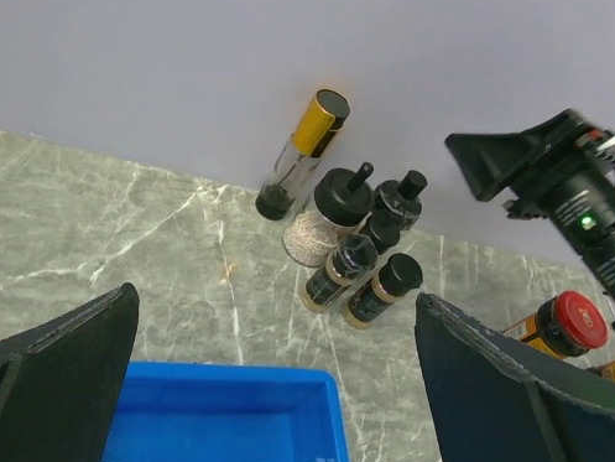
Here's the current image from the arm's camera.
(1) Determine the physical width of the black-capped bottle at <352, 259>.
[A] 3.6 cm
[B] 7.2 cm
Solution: A
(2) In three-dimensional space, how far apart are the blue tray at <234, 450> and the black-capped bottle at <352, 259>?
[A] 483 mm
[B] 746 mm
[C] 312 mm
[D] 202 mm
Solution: D
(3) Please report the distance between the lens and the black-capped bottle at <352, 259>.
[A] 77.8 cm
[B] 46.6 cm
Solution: B
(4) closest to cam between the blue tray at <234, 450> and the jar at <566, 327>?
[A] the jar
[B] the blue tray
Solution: B
